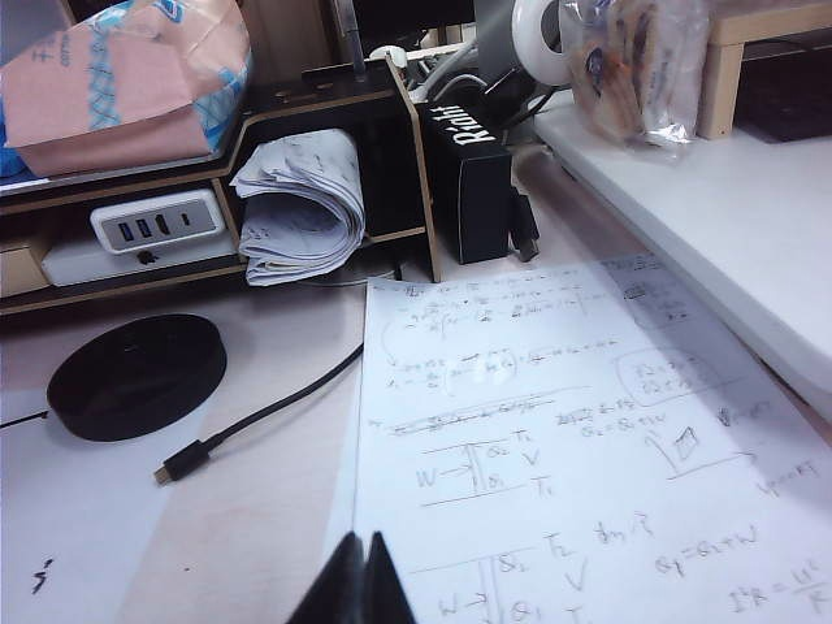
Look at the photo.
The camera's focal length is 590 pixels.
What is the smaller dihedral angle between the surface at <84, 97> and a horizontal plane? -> Roughly 39°.
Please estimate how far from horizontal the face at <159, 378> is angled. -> Roughly 8°.
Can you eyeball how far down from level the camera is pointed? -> Roughly 33°.
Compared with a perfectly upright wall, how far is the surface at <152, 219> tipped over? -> Roughly 7°.
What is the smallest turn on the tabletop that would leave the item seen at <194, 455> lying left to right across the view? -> Roughly 20°.
